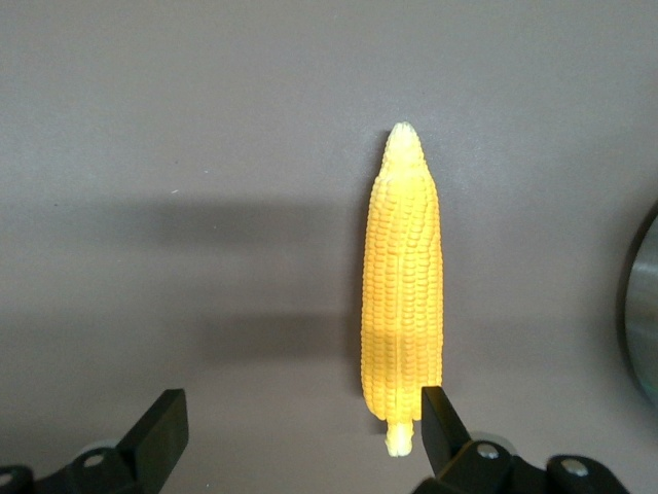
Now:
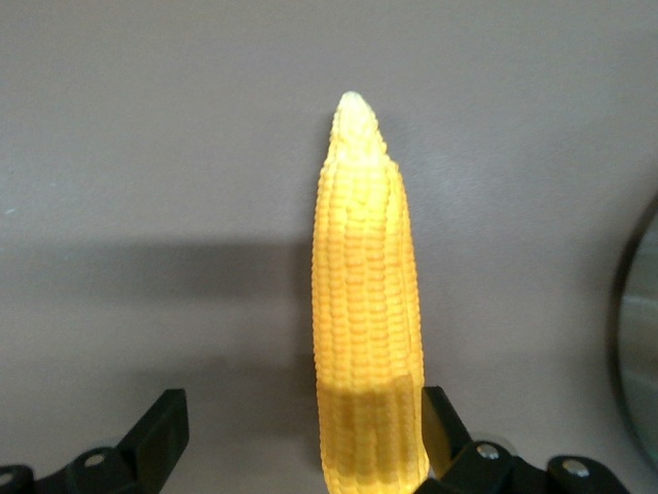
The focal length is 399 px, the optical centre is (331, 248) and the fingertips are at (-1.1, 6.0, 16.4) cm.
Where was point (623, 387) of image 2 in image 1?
[627, 333]
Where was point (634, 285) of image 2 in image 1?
[644, 257]
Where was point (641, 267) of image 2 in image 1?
[651, 244]
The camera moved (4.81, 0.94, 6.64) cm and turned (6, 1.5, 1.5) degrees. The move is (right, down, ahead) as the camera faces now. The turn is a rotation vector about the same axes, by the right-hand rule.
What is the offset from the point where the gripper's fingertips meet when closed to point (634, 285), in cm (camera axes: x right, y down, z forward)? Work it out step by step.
Match in image 1: (644, 257)
Lens distortion: small
Without the rotation = (644, 257) rotated by (-6, -1.5, -1.5) degrees = (630, 290)
Disparity in y = 290 - 285 = 5 px, too small to triangulate
Depth by eye ≈ 18.2 cm
Right of the camera ≈ 14.0 cm
Down from the camera ≈ 1.7 cm
Offset = (right, down, depth) - fingertips = (14.0, 1.7, 18.2) - (-1.1, 6.0, 16.4) = (15.1, -4.3, 1.8) cm
Between the fingers? no
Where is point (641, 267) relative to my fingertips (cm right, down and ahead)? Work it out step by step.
Match in image 1: (651, 244)
Lens distortion: small
Without the rotation = (651, 244) rotated by (-6, -1.5, -1.5) degrees = (636, 277)
Disparity in y = 277 - 267 = 10 px
Pixels from centre = 277 - 248 = 29 px
Depth = (focal length × move down - pixels from centre × move ahead) / disparity = (399 × 0.94 - 29 × 6.64) / 10 = (375.06 - 192.56) / 10 = 182.5 / 10 = 18.2 cm
Right of the camera ≈ 14.3 cm
Down from the camera ≈ 0.8 cm
Offset = (right, down, depth) - fingertips = (14.3, 0.8, 18.2) - (-1.1, 6.0, 16.4) = (15.4, -5.2, 1.8) cm
Between the fingers? no
